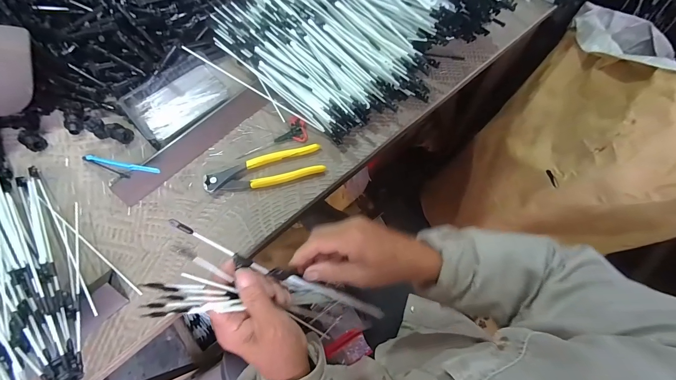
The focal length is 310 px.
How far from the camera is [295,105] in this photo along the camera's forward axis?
1.509 ft

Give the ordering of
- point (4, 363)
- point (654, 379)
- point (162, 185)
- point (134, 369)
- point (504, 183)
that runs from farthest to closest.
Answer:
point (134, 369)
point (504, 183)
point (162, 185)
point (4, 363)
point (654, 379)

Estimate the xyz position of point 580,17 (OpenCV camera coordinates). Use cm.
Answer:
(48.5, -34.7, 61.9)

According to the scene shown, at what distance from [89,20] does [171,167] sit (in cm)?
28.0

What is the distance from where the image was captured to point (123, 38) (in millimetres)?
467

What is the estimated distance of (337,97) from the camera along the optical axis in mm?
439

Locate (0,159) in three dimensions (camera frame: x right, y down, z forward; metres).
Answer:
(-0.498, -0.045, 0.457)

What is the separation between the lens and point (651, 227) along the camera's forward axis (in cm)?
59.9

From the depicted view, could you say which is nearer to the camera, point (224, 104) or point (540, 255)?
point (540, 255)

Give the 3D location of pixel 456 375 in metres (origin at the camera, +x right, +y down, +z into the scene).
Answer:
(0.098, 0.153, 0.255)

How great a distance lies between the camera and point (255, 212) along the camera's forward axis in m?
0.418

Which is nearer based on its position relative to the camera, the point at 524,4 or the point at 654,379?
the point at 654,379

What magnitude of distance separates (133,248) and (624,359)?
1.613 feet

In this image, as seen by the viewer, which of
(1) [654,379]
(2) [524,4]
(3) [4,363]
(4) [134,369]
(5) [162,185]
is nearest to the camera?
(1) [654,379]

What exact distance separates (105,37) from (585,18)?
85.8 centimetres

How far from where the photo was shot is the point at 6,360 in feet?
0.954

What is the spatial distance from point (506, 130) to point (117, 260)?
2.506ft

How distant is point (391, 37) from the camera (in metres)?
0.451

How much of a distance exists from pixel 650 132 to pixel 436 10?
395 mm

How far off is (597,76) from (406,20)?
15.70 inches

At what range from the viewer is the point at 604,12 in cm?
62.1

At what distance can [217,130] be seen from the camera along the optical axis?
46.1 cm

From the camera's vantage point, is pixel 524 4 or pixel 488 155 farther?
pixel 488 155
